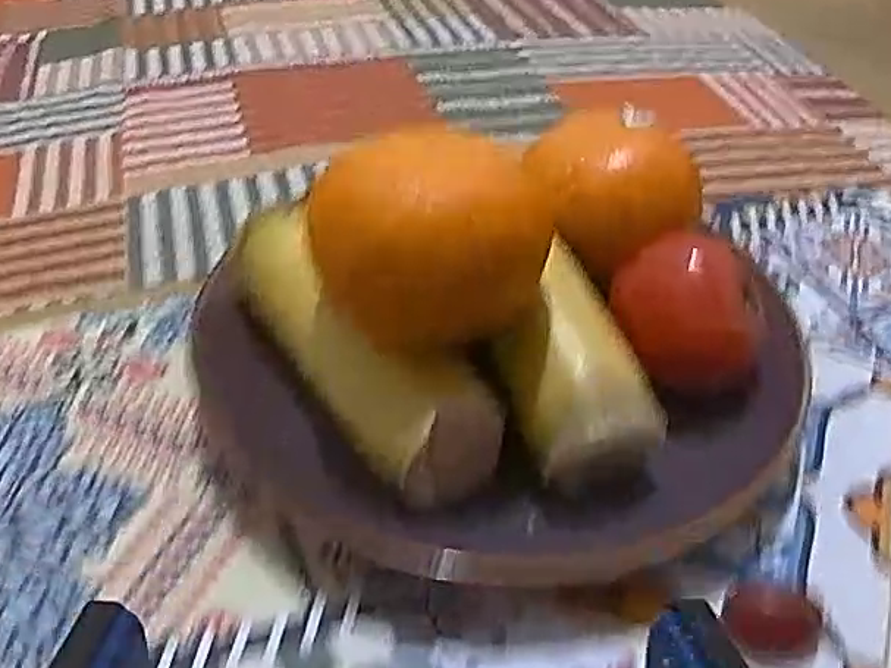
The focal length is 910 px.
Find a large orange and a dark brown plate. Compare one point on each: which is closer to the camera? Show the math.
Large orange: at (427, 222), depth ≈ 20.7 cm
Dark brown plate: at (721, 454), depth ≈ 24.9 cm
Compare the depths: 20.7 < 24.9
Answer: large orange
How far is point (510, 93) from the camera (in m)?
0.847
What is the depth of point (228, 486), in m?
0.264
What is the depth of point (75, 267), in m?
0.642
